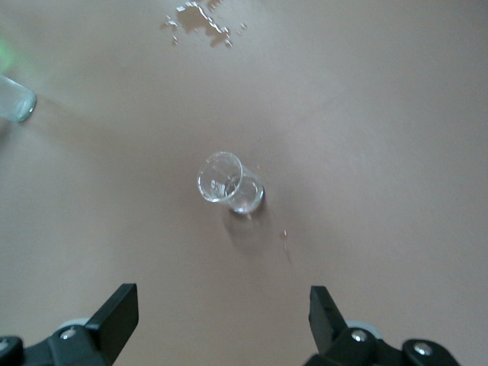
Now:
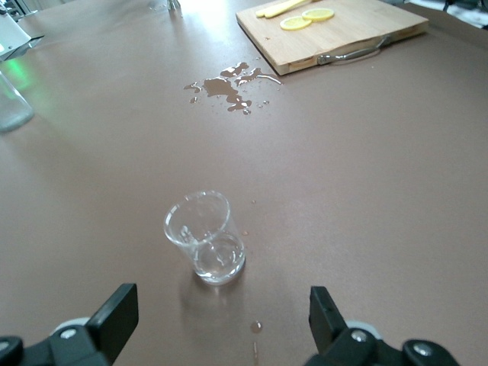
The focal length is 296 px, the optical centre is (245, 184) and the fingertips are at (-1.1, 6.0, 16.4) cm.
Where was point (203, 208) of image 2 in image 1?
[221, 164]
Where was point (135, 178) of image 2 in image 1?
[154, 139]
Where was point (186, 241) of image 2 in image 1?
[217, 191]
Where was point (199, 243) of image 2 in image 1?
[230, 196]
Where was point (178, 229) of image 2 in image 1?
[208, 185]
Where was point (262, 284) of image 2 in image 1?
[283, 206]
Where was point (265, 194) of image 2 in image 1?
[266, 129]
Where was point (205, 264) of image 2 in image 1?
[237, 202]
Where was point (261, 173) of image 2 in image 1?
[259, 109]
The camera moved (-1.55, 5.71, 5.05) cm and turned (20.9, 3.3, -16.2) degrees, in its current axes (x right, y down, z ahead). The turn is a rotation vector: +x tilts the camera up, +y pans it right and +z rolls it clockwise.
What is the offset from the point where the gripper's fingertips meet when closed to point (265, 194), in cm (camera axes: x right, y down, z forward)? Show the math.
In image 1: (266, 129)
Lens distortion: small
Corrected for the turn = (266, 129) rotated by (-20.9, -3.3, 16.2) degrees = (248, 242)
Shift in y = 242 - 194 = 48 px
Pixels from centre = 242 - 184 = 58 px
Depth = (focal length · move down - pixels from centre · move ahead) / shift = (296 · 5.71 - 58 · 5.05) / 48 = (1690.16 - 292.9) / 48 = 1397.26 / 48 = 29.1 cm
Right of the camera = (x - centre x) · depth / focal length = (265 - 245) · 29.1 / 296 = 2.0 cm
Down from the camera = (y - centre y) · depth / focal length = (194 - 184) · 29.1 / 296 = 1.0 cm
Offset = (right, down, depth) - fingertips = (2.0, 1.0, 29.1) - (-1.1, 6.0, 16.4) = (3.1, -5.0, 12.7) cm
If I closed now, would that point be between the fingertips? no
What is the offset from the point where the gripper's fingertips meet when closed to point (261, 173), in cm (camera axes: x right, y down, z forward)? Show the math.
In image 1: (259, 109)
Lens distortion: small
Corrected for the turn = (259, 109) rotated by (-20.9, -3.3, 16.2) degrees = (247, 222)
Shift in y = 222 - 173 = 49 px
Pixels from centre = 222 - 184 = 38 px
Depth = (focal length · move down - pixels from centre · move ahead) / shift = (296 · 5.71 - 38 · 5.05) / 49 = (1690.16 - 191.9) / 49 = 1498.26 / 49 = 30.6 cm
Right of the camera = (x - centre x) · depth / focal length = (261 - 245) · 30.6 / 296 = 1.7 cm
Down from the camera = (y - centre y) · depth / focal length = (173 - 184) · 30.6 / 296 = -1.1 cm
Offset = (right, down, depth) - fingertips = (1.7, -1.1, 30.6) - (-1.1, 6.0, 16.4) = (2.8, -7.1, 14.2) cm
If I closed now, would that point be between the fingertips? no
